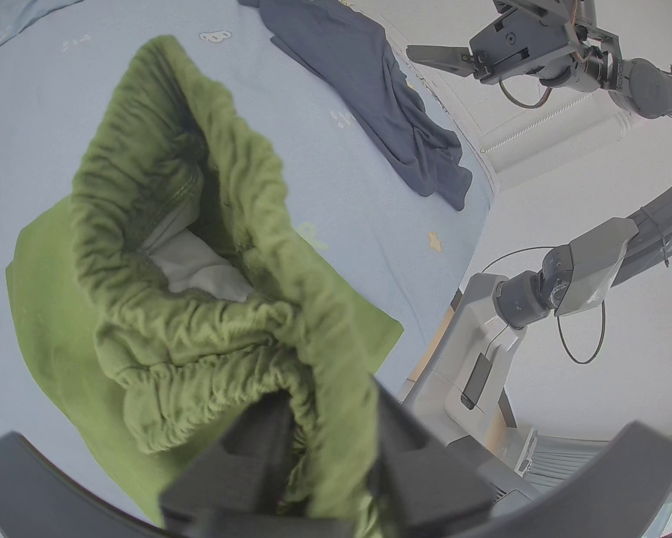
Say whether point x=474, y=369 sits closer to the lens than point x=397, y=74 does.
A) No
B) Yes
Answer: B) Yes
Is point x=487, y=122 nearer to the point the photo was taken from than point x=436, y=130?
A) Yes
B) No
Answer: B) No
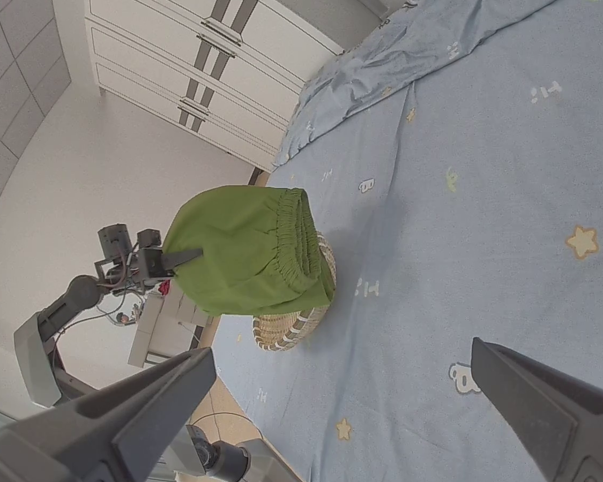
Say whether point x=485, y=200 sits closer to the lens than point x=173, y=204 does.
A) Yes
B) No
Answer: A) Yes
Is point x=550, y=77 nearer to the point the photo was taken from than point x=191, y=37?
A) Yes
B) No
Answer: A) Yes
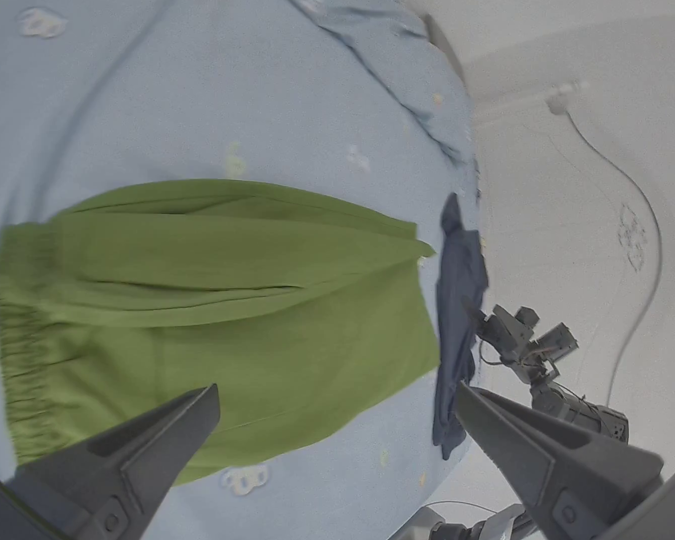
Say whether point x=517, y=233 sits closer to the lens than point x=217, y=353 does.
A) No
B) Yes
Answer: A) No
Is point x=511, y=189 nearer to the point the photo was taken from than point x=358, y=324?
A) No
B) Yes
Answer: A) No
